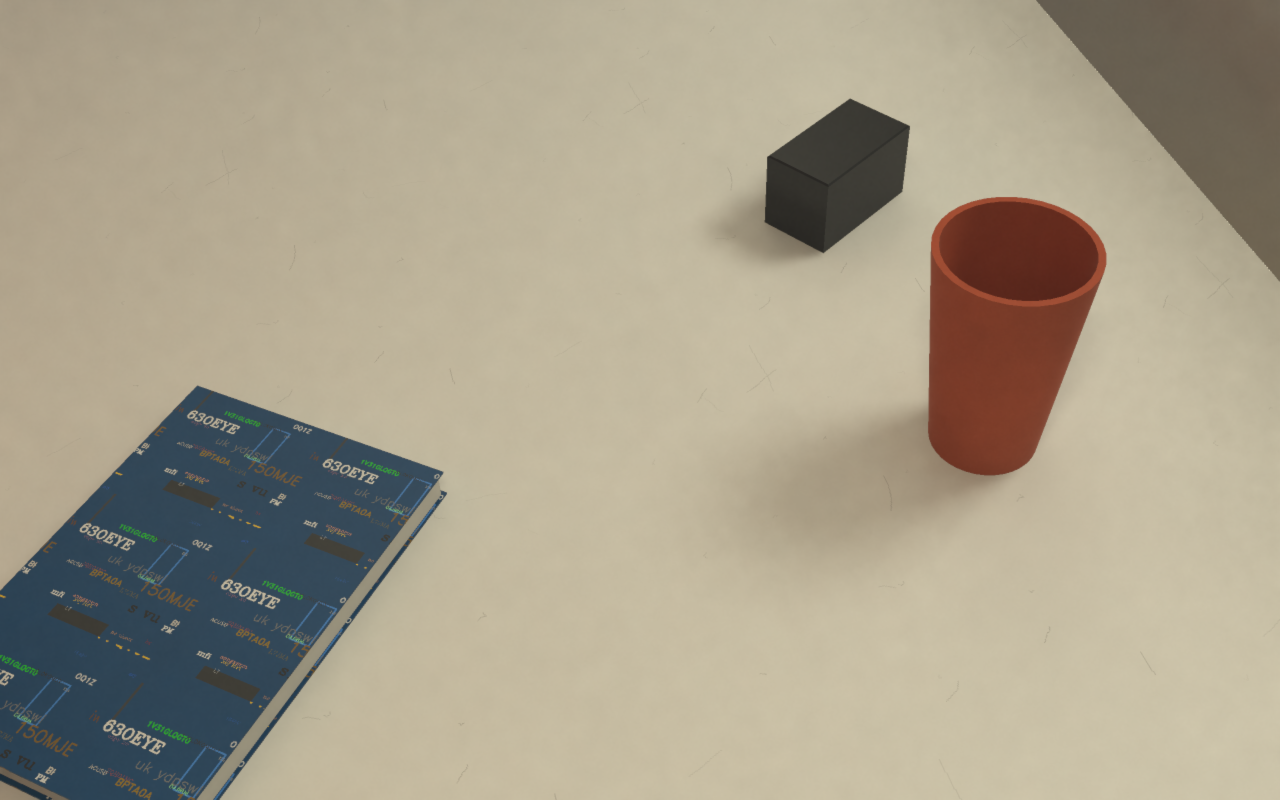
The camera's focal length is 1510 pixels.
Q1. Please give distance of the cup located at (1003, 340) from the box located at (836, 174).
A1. 17.2cm

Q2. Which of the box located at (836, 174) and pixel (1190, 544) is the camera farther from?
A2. the box located at (836, 174)

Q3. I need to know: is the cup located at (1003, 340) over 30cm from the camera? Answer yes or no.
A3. yes

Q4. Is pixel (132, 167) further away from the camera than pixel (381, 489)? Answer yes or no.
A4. yes

